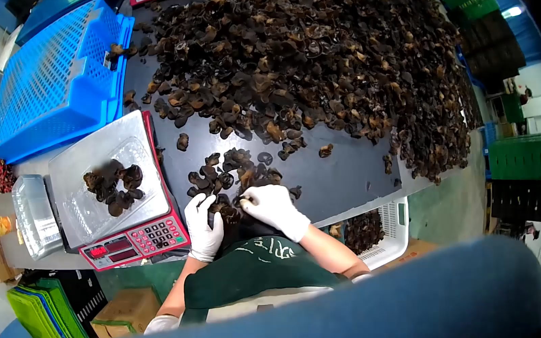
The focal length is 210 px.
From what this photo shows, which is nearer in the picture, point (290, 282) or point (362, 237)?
point (290, 282)

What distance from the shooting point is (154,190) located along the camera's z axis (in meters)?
0.344

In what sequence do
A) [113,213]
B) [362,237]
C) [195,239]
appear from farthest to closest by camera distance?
[362,237] → [195,239] → [113,213]

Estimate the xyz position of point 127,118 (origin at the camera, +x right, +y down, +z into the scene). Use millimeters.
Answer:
(-287, -107, 341)

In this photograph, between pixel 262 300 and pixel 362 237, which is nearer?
pixel 262 300

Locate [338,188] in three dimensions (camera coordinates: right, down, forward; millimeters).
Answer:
(185, 50, 543)

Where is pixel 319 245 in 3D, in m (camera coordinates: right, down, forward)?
(0.098, 0.149, 0.381)

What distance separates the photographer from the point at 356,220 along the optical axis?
0.987 metres

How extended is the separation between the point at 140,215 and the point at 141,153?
12.0 cm

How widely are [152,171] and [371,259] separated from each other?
1.011 m

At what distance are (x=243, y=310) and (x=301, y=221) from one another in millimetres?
217

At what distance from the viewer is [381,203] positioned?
57.8cm

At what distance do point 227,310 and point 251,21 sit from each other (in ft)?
1.727

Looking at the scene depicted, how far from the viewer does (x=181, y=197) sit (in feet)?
1.481

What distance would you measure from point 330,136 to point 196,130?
346 millimetres

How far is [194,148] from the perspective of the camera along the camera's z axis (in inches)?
18.46

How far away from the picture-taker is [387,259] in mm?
844

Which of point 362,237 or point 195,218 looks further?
point 362,237

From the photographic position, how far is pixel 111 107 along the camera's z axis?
1.338 ft

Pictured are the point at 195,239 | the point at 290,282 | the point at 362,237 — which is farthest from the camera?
the point at 362,237

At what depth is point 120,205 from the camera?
308mm

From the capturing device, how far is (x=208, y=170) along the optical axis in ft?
1.492

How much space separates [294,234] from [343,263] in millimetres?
121
